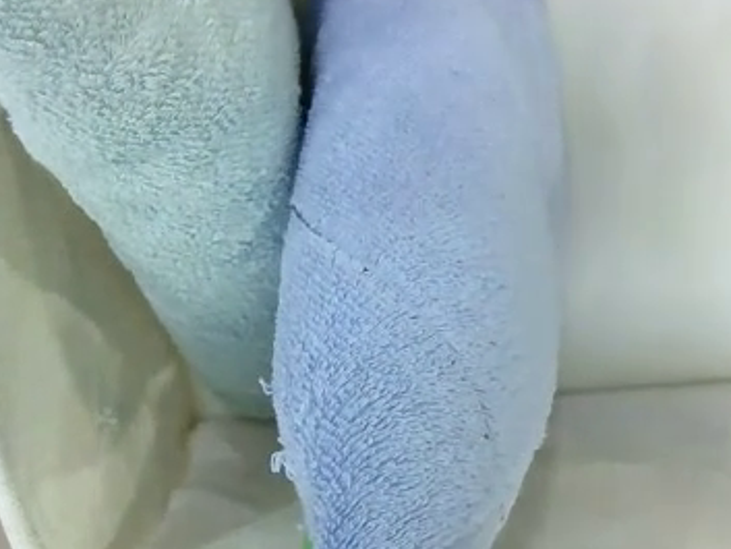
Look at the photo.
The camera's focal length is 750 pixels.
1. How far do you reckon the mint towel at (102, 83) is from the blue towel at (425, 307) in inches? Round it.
Approximately 3 inches.
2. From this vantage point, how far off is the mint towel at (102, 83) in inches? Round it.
Approximately 5 inches.
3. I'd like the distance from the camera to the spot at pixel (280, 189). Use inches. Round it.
Approximately 7 inches.
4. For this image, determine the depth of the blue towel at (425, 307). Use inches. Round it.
Approximately 5 inches.
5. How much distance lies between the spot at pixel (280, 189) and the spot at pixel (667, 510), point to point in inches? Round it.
Approximately 6 inches.
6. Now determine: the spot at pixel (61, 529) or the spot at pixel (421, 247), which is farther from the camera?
The spot at pixel (61, 529).
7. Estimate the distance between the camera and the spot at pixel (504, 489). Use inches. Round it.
Approximately 5 inches.
